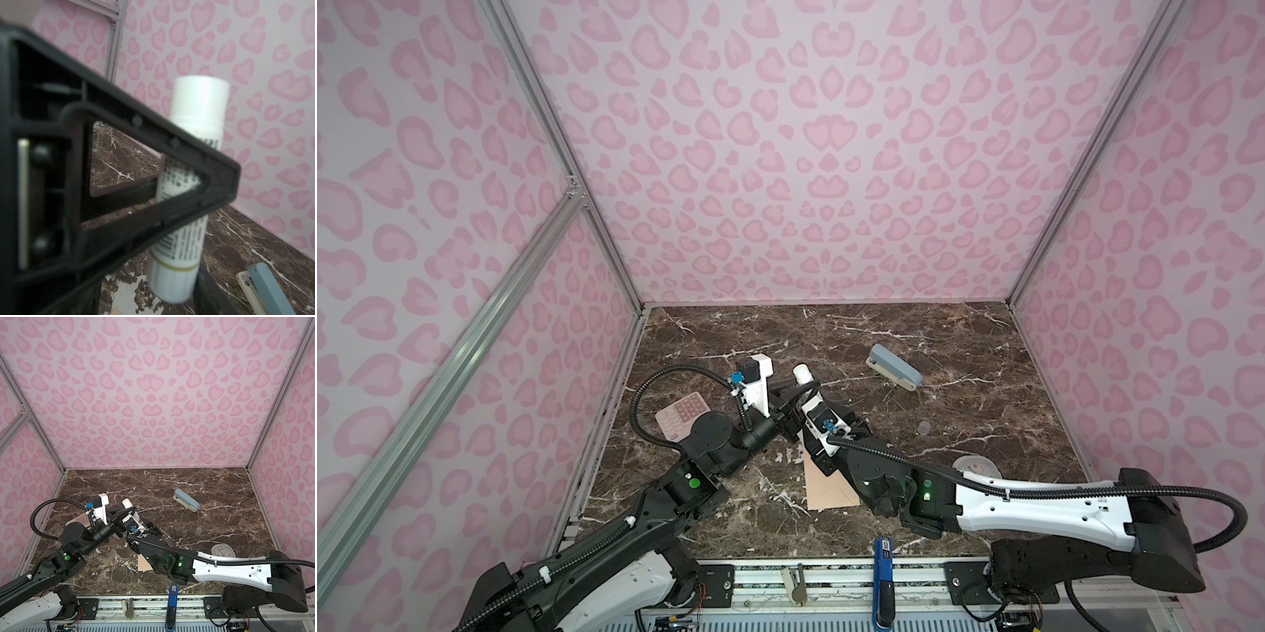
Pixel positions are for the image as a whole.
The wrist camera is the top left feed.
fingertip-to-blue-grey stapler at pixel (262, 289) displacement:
Right: 232 mm, down: 284 mm, forward: 137 mm
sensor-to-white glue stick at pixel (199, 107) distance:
67 mm
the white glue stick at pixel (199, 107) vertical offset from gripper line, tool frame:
Up: 73 mm
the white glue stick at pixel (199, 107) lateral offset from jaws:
Right: 21 mm
